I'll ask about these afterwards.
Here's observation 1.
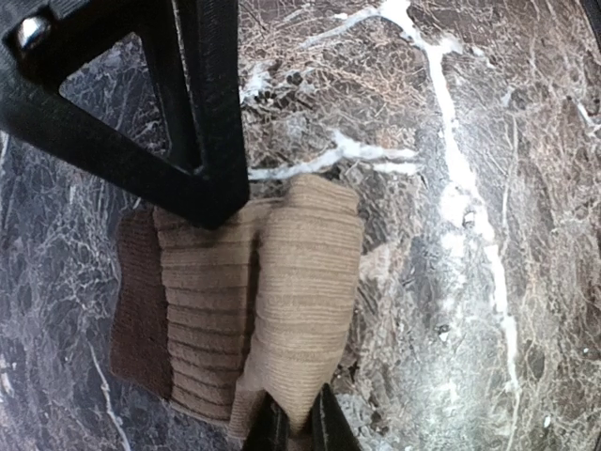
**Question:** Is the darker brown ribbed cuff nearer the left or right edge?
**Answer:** Left.

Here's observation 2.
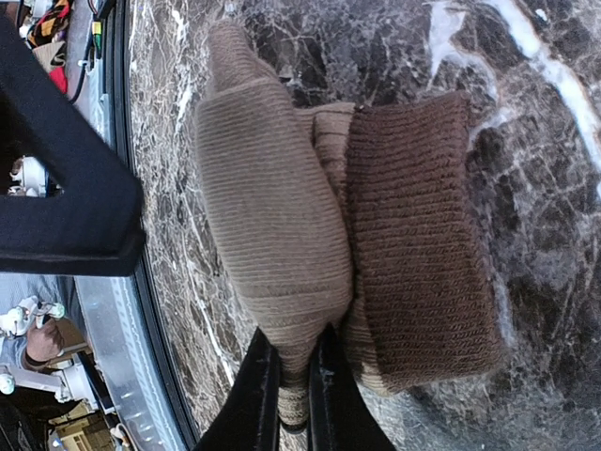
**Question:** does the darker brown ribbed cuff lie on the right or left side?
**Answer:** Right.

